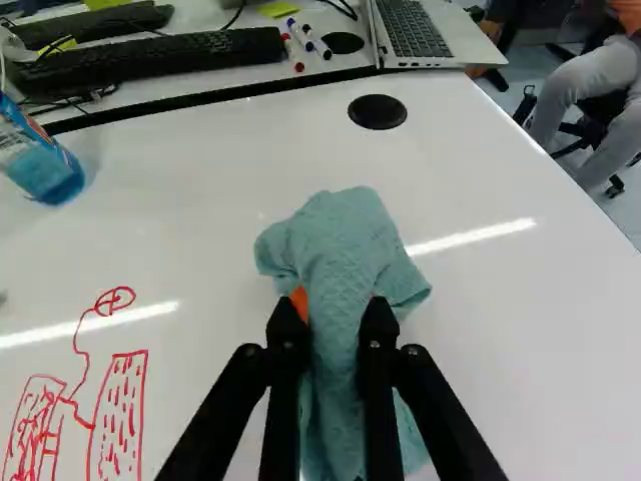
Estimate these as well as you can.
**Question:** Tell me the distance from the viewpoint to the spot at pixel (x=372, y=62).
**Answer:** 0.429 m

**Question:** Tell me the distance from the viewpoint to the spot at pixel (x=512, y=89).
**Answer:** 1.745 m

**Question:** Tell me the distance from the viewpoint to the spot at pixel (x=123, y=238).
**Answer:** 0.261 m

